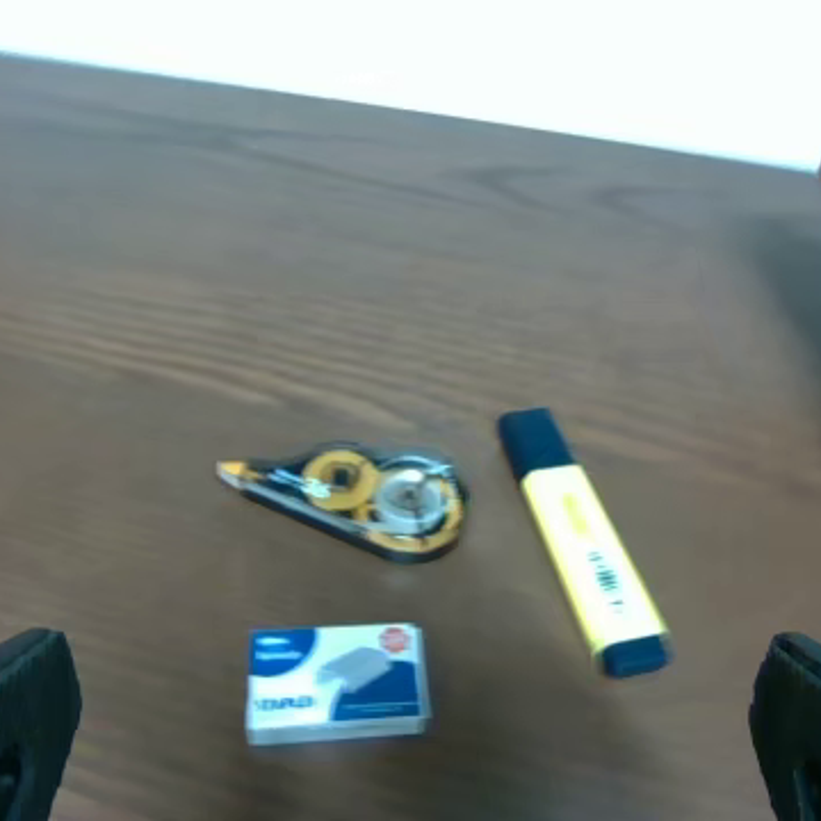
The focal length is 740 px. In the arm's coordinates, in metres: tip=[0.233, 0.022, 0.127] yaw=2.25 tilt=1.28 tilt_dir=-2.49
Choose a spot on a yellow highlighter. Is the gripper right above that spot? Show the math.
Yellow highlighter: at (619, 616)
Where the gripper would land: below the image
Gap right in the image ≈ 0.082 m
Gap up in the image ≈ 0.089 m
Image right, in the arm's axes = (cos(yaw), sin(yaw)) = (cos(2.25), sin(2.25)) = (-0.628, 0.778)
Image up, in the arm's axes = (-sin(yaw), cos(yaw)) = (-0.778, -0.628)
Move = gap right × image right + gap up × image up = 0.082 × (-0.628, 0.778) + 0.089 × (-0.778, -0.628) = (-0.121, 0.008) m
Goal = tip + move = (0.233, 0.022) + (-0.121, 0.008) = (0.112, 0.030) m
Length of the move = √((-0.121)² + 0.008²) = 0.121 m
Lined up (within 0.02 m)? 0.121 ≥ 0.02, so no
